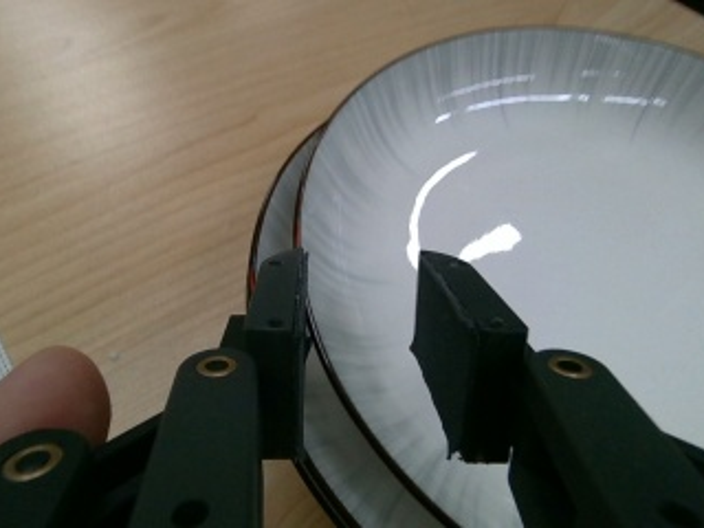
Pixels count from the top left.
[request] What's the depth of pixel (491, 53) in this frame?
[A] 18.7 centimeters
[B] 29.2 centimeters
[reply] A
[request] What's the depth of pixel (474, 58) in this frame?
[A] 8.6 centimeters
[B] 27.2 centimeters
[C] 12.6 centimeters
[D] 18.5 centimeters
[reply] D
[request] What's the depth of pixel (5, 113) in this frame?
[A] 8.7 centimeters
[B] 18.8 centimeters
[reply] B
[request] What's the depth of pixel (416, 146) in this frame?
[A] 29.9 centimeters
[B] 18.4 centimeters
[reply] B
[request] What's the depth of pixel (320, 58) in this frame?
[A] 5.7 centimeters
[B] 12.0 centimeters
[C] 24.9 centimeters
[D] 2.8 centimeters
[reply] C
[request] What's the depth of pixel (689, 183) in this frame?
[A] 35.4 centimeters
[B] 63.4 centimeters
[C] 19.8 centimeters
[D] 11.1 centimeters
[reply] C
